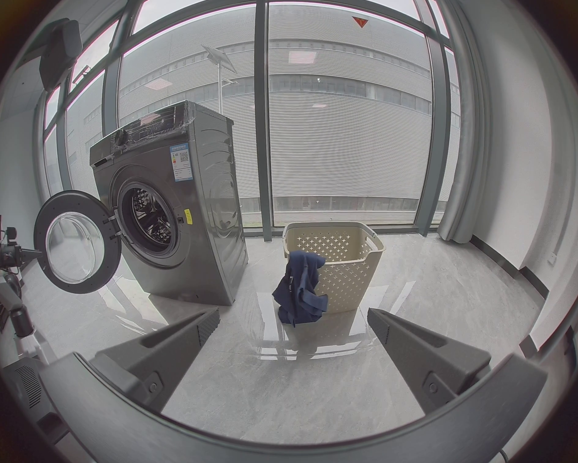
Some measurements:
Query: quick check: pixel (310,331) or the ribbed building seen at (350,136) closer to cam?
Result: pixel (310,331)
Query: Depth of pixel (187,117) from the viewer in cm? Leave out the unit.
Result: 33.5
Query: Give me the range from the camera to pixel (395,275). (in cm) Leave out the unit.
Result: 85.5
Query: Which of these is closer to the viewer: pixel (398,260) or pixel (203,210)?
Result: pixel (203,210)
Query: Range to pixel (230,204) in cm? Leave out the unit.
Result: 70.9
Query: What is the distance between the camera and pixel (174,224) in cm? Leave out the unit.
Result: 49.8
